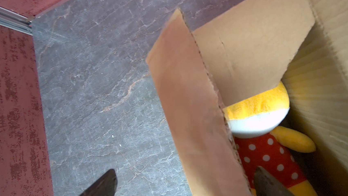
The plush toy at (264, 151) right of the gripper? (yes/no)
yes
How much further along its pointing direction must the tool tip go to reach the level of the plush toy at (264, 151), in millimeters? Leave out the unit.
70
